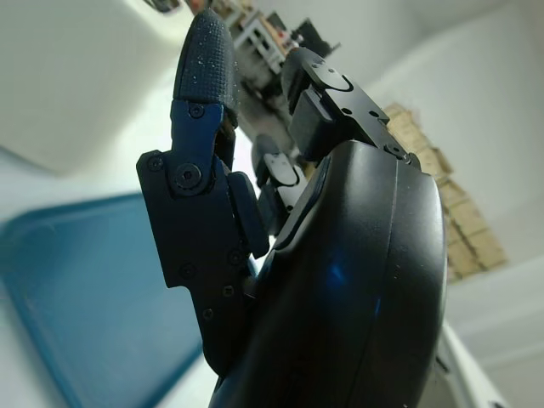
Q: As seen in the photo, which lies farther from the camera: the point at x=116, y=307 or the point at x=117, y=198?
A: The point at x=117, y=198.
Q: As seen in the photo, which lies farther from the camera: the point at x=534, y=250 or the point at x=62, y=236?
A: The point at x=534, y=250.
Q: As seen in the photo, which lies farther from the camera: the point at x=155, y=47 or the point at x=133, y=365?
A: The point at x=133, y=365.
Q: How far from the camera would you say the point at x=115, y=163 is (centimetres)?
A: It's about 28.2 centimeters away.
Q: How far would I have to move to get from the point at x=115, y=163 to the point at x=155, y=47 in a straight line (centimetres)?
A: I get 15.7 centimeters.
